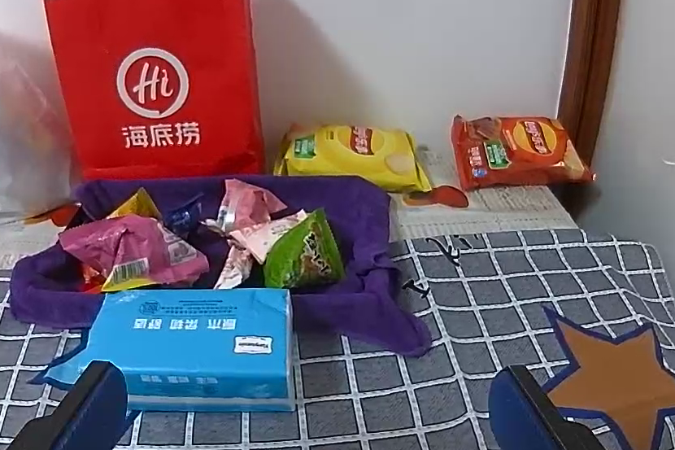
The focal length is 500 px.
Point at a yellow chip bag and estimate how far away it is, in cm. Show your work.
Location: (377, 154)
Endpoints: (285, 145), (418, 164)
Size in pixels = sqrt((418 - 285)^2 + (164 - 145)^2) = 134 px
Real size ≈ 16.9 cm
Distance from the camera = focal length * real size / size in pixels = 500 * 16.9 / 134 = 63.1 cm
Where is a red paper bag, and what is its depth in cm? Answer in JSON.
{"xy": [156, 62], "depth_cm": 51.1}
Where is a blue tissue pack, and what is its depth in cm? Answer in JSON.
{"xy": [187, 348], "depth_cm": 34.4}
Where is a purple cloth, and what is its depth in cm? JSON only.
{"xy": [359, 308], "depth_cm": 41.1}
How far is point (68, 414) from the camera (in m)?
0.086
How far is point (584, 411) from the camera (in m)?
0.337
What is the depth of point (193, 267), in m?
0.452
